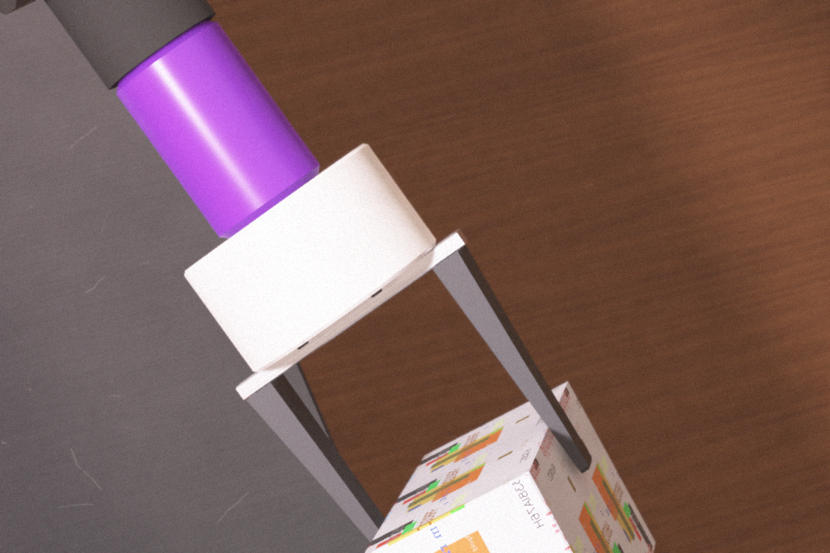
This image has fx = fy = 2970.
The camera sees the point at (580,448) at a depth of 43.7 in.
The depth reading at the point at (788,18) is 96.0 in.
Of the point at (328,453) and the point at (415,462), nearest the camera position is the point at (328,453).
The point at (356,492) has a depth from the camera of 44.2 in.
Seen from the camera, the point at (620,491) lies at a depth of 46.7 in.
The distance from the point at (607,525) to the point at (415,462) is 40.4 in.
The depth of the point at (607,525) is 44.0 in.
